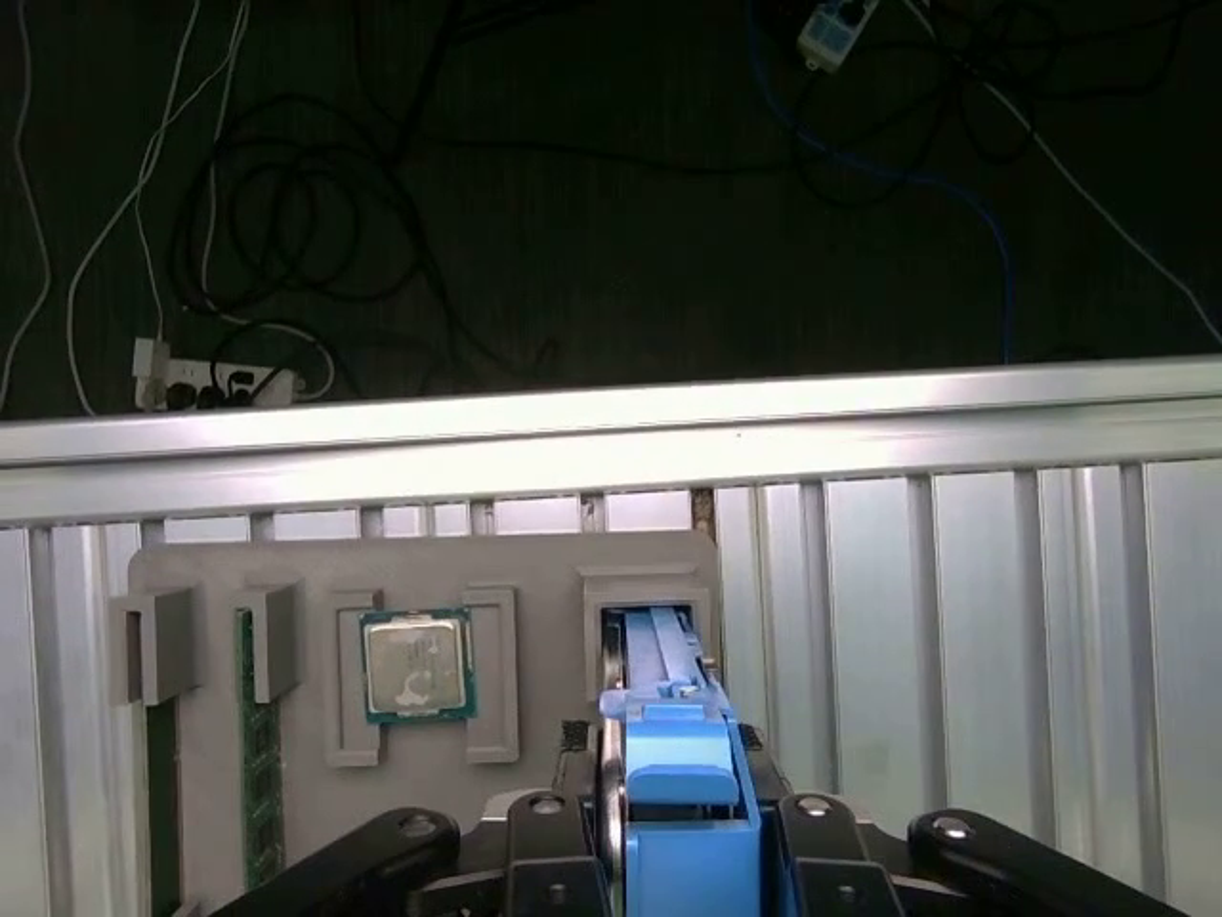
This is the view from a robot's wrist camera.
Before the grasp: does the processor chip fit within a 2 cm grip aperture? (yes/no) no
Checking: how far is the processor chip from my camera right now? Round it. Close to 25 cm.
